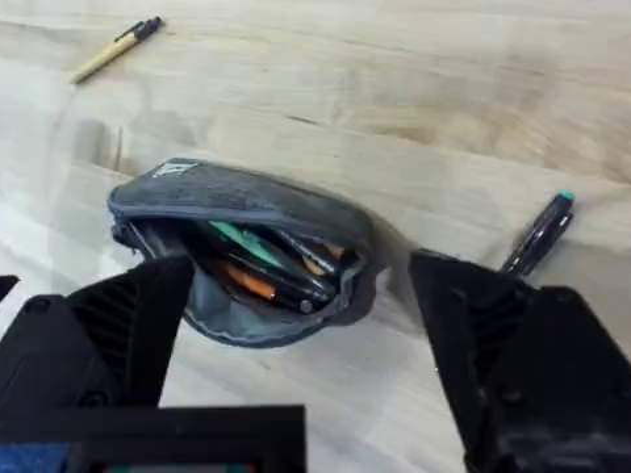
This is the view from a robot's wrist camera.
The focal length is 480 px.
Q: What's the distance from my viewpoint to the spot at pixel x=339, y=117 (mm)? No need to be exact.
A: Roughly 374 millimeters from the viewpoint.
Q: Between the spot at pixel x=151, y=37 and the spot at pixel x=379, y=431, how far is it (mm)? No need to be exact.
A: I'd say 417 millimeters.
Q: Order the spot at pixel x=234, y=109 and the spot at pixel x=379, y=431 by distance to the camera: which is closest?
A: Should be the spot at pixel x=379, y=431.
